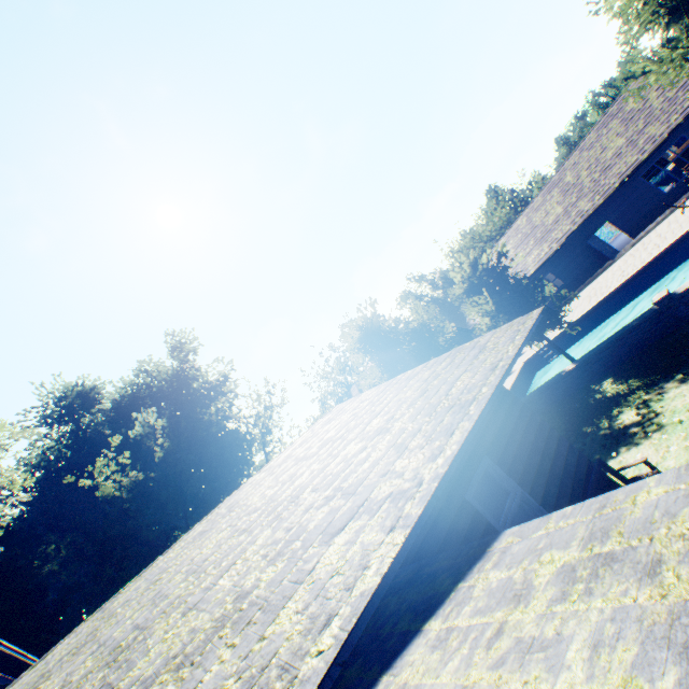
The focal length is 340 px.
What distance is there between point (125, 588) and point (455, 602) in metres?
8.05

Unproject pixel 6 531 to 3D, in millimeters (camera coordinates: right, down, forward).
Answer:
(-29054, 16079, 29656)

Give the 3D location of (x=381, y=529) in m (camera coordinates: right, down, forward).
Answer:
(0.35, 1.73, 3.22)

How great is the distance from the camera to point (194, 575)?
17.4 ft

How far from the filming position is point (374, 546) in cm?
304

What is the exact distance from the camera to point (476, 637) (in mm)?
1783

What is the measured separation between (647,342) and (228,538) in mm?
12506

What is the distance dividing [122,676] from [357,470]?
3408mm

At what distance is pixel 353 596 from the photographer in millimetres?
2611

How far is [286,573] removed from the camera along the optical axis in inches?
141

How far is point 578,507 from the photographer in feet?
7.44

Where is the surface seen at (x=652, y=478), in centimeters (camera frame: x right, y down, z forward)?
(175, 76, 196)

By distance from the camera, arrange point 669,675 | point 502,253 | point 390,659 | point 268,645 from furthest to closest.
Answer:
point 502,253, point 268,645, point 390,659, point 669,675

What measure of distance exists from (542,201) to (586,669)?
36.6 m

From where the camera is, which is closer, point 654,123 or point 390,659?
point 390,659

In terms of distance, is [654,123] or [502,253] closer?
[502,253]

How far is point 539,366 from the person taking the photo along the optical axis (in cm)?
2272

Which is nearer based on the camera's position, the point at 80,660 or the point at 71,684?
the point at 71,684

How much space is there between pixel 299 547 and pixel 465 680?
2.72 metres

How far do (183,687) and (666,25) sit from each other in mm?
14922

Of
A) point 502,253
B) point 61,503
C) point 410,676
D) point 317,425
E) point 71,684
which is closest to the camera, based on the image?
point 410,676

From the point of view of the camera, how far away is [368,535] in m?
3.26

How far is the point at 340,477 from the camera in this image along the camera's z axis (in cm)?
521
